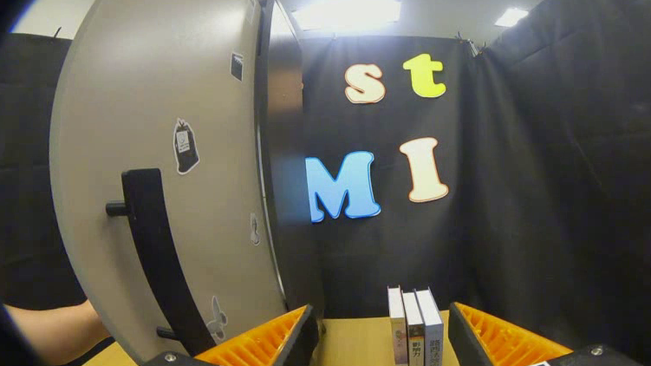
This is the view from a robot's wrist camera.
<question>Checking: how far is the point at (505, 343) from my camera right now? Give it in mm. Reply in plain English.</question>
<answer>The distance from the camera to the point at (505, 343) is 77 mm.</answer>
<question>Where along the depth axis is the point at (419, 109), counting from the camera? Give it in mm. Reply in plain English.</question>
<answer>Looking through the camera, the point at (419, 109) is about 1211 mm away.</answer>
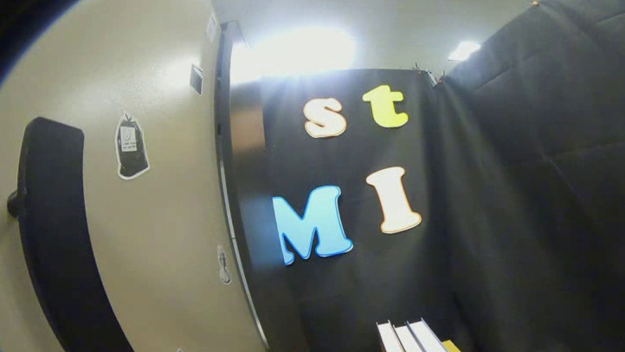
<question>Checking: how far is the point at (441, 234) from my camera right now? Give it in mm. Reply in plain English.</question>
<answer>The distance from the camera to the point at (441, 234) is 971 mm.</answer>
<question>Where along the depth axis is the point at (568, 244), counting from the camera? Give it in mm. Reply in plain English.</question>
<answer>Looking through the camera, the point at (568, 244) is about 509 mm away.</answer>
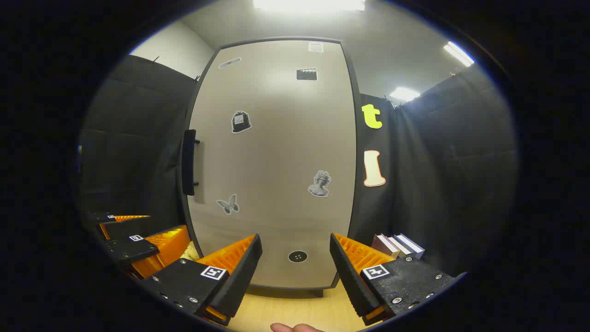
<question>Checking: how far is the point at (215, 222) from my camera right now? Give it in mm. Reply in plain English.</question>
<answer>The distance from the camera to the point at (215, 222) is 265 mm.</answer>
<question>Where along the depth axis is the point at (200, 179), counting from the camera? Give it in mm. Reply in plain English.</question>
<answer>Looking through the camera, the point at (200, 179) is about 264 mm away.</answer>
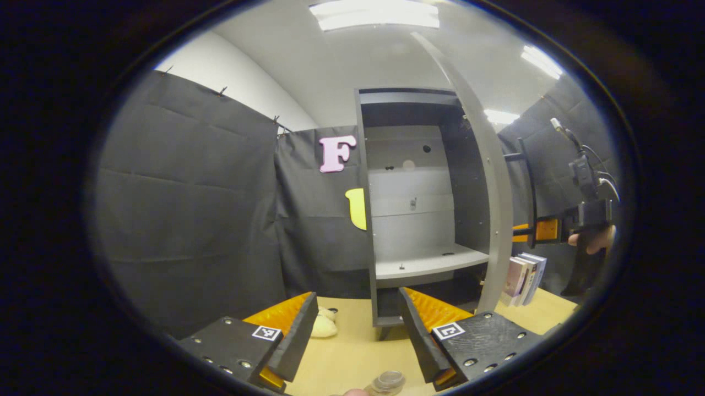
<question>Checking: how far is the point at (301, 256) from my camera right now? Give it in mm. Reply in plain English.</question>
<answer>The distance from the camera to the point at (301, 256) is 1013 mm.</answer>
<question>Where along the depth axis is the point at (286, 97), counting from the camera? Give it in mm. Reply in plain English.</question>
<answer>Looking through the camera, the point at (286, 97) is about 1844 mm away.</answer>
